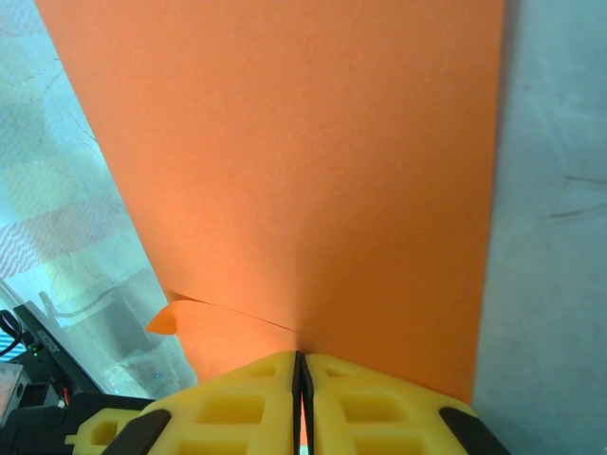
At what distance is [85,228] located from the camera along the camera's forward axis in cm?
16.5

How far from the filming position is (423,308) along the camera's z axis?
0.06 m

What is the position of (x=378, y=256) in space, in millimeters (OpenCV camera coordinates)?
(14, 5, 64)

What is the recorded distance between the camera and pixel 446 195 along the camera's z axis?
53 millimetres

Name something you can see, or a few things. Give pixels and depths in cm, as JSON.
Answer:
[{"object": "orange sheet", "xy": [285, 161], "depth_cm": 6.9}]

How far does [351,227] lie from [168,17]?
5.3cm

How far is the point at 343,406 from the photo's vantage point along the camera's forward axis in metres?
0.07

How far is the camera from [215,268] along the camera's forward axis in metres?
0.10

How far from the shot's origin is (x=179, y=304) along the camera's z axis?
0.12m

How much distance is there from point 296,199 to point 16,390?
17.9cm

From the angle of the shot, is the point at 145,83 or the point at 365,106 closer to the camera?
the point at 365,106

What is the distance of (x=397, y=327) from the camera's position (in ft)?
0.23

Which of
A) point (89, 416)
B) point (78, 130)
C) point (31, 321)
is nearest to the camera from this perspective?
point (78, 130)

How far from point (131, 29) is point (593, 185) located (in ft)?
0.28

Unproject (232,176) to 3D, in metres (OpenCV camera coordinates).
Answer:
(-0.014, -0.011, 0.080)

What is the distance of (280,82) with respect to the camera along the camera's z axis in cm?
6.2

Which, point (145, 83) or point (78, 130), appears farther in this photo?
point (78, 130)

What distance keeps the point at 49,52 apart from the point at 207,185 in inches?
3.11
